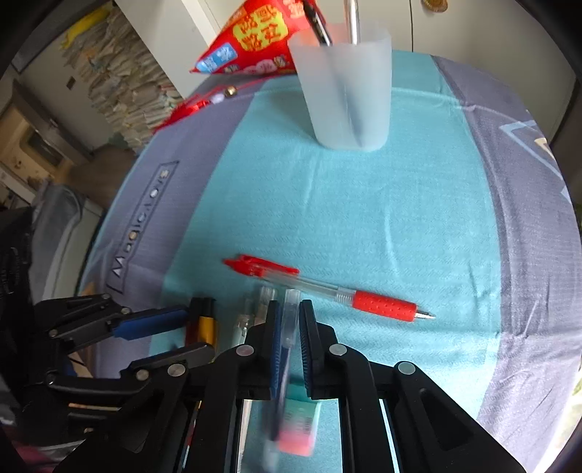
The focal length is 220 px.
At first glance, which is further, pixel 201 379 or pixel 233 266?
pixel 233 266

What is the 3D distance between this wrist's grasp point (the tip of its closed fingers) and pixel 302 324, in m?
0.03

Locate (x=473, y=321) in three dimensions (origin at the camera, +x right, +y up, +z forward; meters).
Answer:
(0.114, -0.045, 0.098)

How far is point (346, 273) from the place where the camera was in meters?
0.13

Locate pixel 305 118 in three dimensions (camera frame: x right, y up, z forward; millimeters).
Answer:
(16, 132, 200)

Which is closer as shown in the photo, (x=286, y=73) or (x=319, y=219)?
(x=319, y=219)

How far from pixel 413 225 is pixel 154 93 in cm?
117.2

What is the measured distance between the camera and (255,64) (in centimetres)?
21.8

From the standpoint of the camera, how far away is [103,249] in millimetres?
213

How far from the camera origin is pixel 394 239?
134 mm

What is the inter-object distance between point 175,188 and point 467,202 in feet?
0.89

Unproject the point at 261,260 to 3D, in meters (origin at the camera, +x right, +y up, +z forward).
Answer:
(-0.019, -0.008, 0.151)

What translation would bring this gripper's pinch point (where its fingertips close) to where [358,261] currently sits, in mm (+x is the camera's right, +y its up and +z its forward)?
(42, 29, 6)

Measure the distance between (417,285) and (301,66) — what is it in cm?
15.6

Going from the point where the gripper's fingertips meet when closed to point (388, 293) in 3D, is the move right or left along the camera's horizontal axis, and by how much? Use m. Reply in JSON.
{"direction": "right", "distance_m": 0.058}

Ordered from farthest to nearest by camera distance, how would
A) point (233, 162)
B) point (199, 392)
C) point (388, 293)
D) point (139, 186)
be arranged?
point (139, 186) > point (233, 162) > point (388, 293) > point (199, 392)

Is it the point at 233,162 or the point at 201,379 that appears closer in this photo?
the point at 201,379

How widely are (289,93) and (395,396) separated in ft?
0.97

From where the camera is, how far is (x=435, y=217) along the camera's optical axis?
13.0cm

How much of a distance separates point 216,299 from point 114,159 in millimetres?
2313

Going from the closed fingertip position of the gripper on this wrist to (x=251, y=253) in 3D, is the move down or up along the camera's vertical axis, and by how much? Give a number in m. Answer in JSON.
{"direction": "up", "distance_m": 0.033}

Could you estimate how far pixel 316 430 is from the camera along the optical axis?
3.98 inches

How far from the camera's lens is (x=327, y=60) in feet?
0.31

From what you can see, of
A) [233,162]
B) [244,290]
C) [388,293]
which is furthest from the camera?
[233,162]

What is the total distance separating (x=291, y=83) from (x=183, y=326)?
29.8 centimetres

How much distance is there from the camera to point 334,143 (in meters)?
0.17

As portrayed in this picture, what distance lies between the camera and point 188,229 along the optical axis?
0.18 metres
